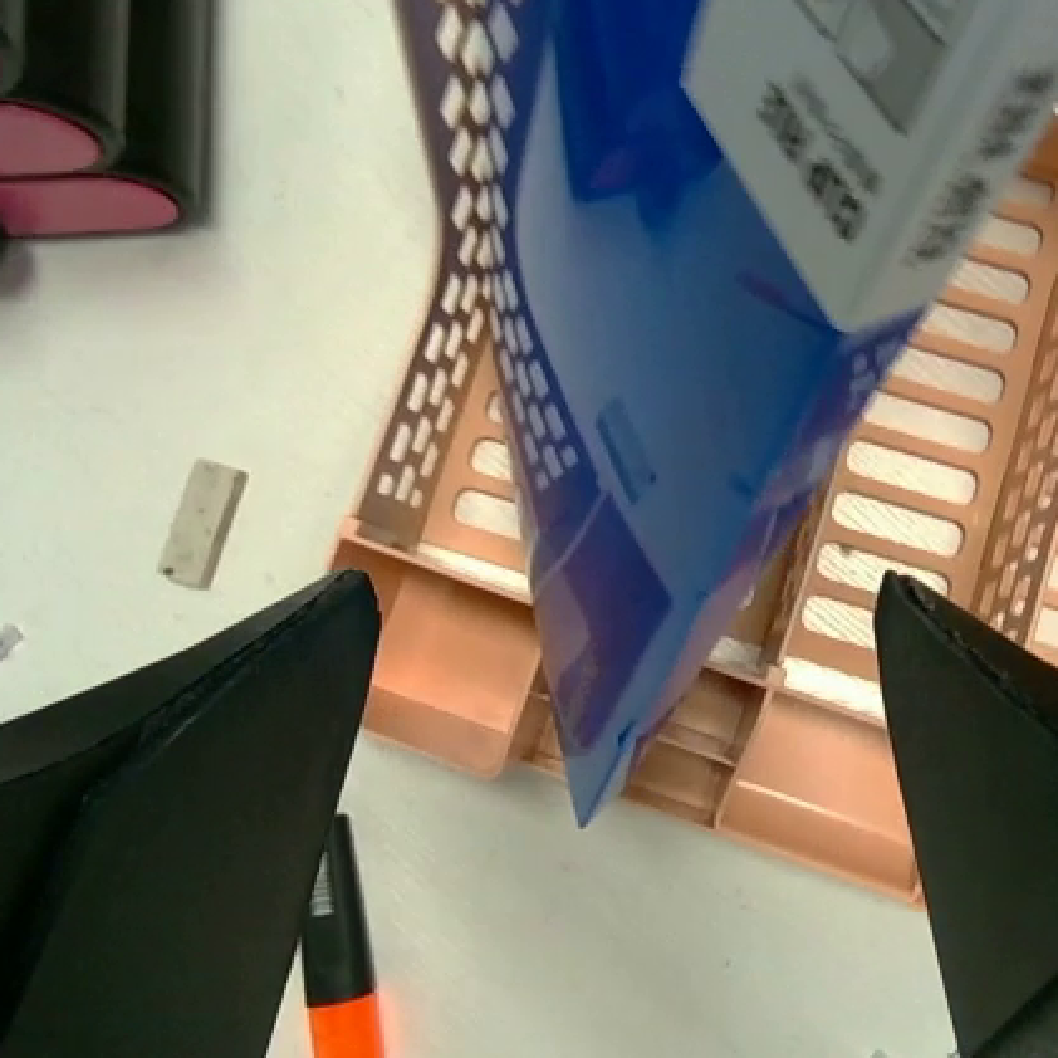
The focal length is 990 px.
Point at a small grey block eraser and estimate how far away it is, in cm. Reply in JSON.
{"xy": [204, 513], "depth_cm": 43.4}
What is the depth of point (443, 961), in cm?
41.3
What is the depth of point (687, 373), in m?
0.183
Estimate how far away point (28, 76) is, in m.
0.348
